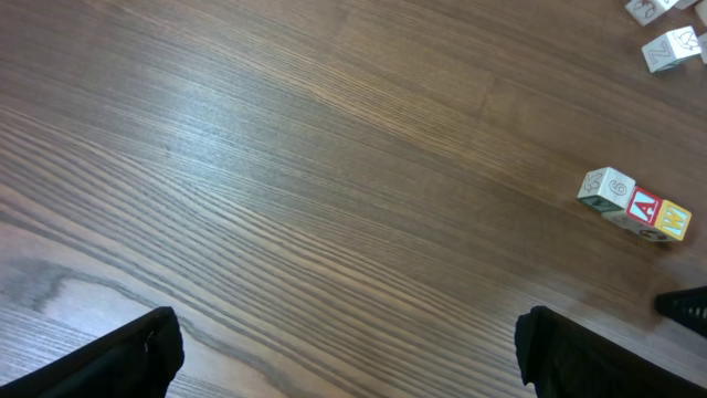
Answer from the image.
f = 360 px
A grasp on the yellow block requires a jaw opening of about 3 cm.
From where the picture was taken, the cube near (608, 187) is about 33 cm away.
